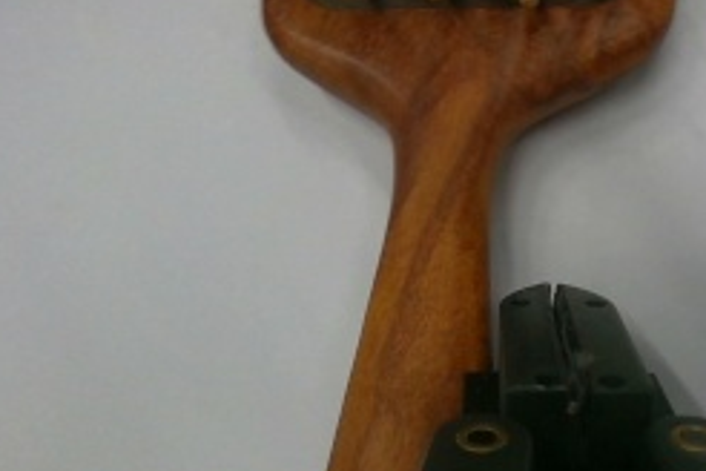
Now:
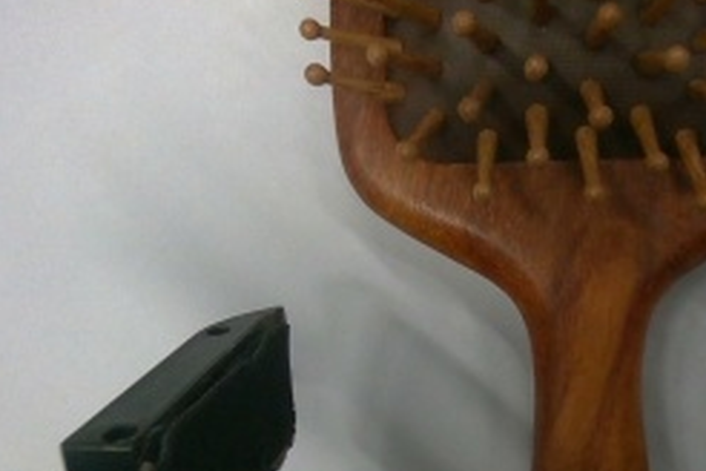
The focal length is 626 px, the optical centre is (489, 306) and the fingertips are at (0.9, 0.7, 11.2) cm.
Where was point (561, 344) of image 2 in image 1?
[413, 145]
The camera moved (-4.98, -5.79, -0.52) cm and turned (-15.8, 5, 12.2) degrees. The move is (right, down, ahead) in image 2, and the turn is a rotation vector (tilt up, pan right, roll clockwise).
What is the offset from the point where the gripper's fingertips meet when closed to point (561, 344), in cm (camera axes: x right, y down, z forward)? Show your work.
Same point in image 1: (413, 145)
Lens distortion: small
With the camera's turn undone = (413, 145) rotated by (15.8, -5, -12.2) degrees = (288, -32)
Parallax in y = -32 − 344 = -376 px
Pixels from centre = -32 − 306 = -338 px
Depth = (focal length × move down − pixels from centre × move ahead) / parallax = (626 × (-5.79) − (-338) × (-0.52)) / (-376) = (-3624.54 − 175.76) / (-376) = -3800.3 / (-376) = 10.1 cm
Right of the camera = (x − centre x) × depth / focal length = (561 − 489) × 10.1 / 626 = 1.2 cm
Down from the camera = (y − centre y) × depth / focal length = (344 − 306) × 10.1 / 626 = 0.6 cm
From the fingertips = (right, down, depth) − fingertips = (1.2, 0.6, 10.1) − (0.9, 0.7, 11.2) = (0.3, -0.1, -1.1) cm
If I closed now, would that point be between the fingertips? yes
